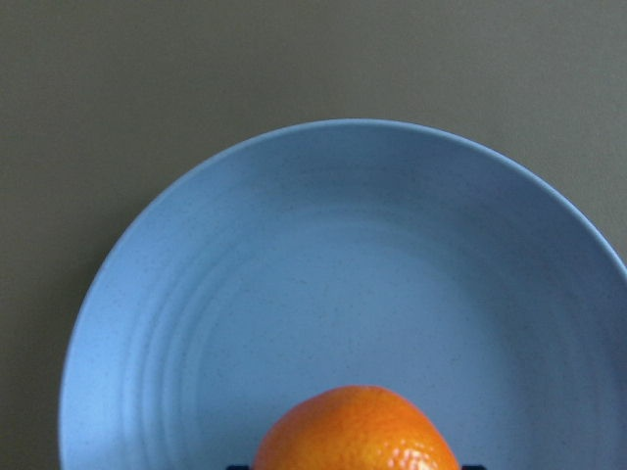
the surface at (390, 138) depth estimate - 17.8 cm
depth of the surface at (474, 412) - 18.2 cm
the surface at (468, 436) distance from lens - 18.2 cm
